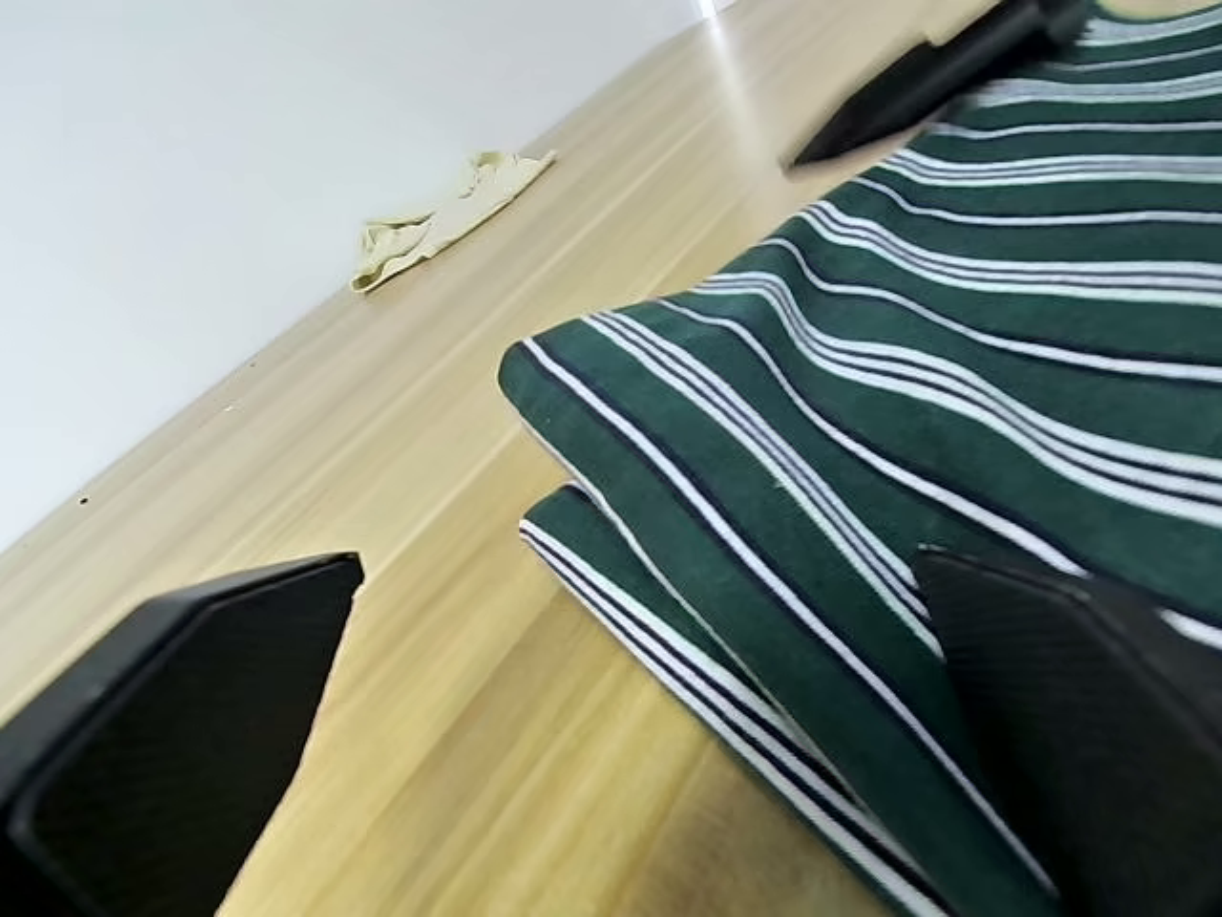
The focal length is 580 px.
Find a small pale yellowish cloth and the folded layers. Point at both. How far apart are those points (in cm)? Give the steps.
Small pale yellowish cloth: pixel (451, 213), depth ≈ 53.6 cm
Folded layers: pixel (900, 575), depth ≈ 10.8 cm
Offset in the image plane ≈ 34.9 cm
Depth offset = 53.6 - 10.8 = 42.8 cm
Distance = √(offset in the image plane² + depth offset²) = √(34.9² + 42.8²) = 55.2 cm
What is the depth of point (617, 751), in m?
0.114
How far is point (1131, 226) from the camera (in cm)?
14.5
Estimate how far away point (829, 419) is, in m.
0.138
